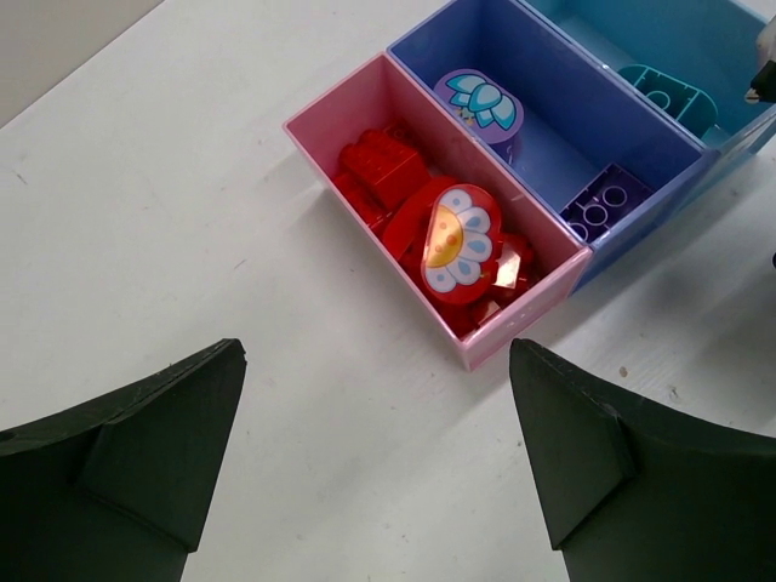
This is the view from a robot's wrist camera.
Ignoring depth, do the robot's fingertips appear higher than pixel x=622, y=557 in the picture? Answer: Yep
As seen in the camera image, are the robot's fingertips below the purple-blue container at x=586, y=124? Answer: Yep
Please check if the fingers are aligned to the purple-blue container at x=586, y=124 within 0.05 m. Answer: Nope
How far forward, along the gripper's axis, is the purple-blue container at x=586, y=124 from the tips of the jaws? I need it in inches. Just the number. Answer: 6.8
